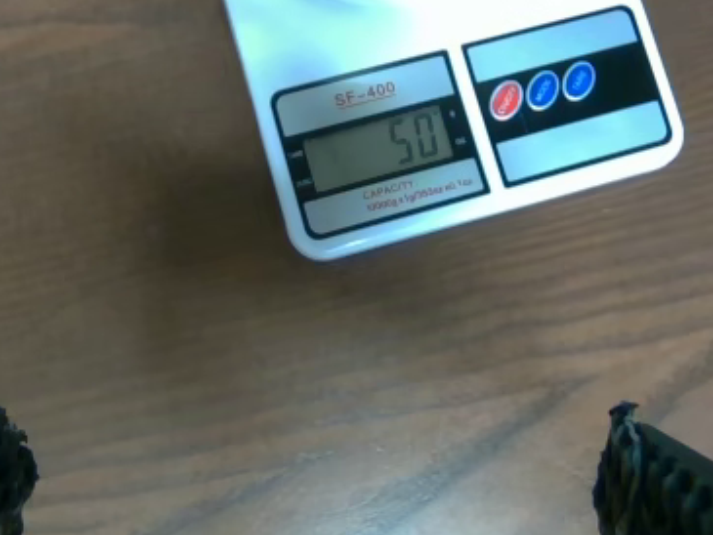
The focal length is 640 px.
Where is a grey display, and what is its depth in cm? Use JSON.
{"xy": [399, 143], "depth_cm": 22.7}
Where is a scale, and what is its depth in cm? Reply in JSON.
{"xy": [460, 86], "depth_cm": 23.0}
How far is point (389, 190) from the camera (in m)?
0.23
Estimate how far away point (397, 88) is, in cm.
22.9
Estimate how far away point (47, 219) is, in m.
0.24
